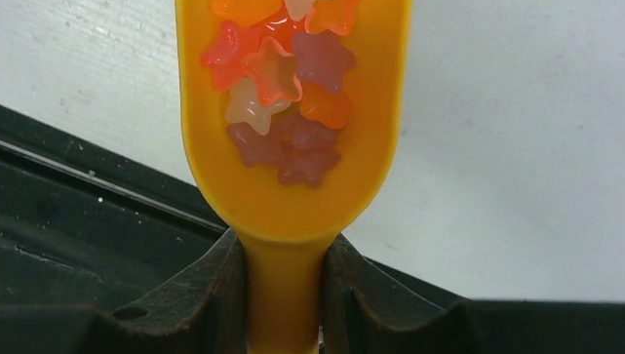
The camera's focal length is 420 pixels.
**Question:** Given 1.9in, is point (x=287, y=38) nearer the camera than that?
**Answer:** no

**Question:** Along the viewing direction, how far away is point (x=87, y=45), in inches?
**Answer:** I'd say 8.8in.

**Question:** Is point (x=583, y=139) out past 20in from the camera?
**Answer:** no

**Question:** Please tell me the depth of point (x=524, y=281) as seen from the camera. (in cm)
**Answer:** Approximately 34.1cm.

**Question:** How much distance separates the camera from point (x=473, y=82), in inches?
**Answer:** Around 10.2in.

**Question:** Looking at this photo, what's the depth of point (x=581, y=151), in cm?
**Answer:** Roughly 29.0cm.

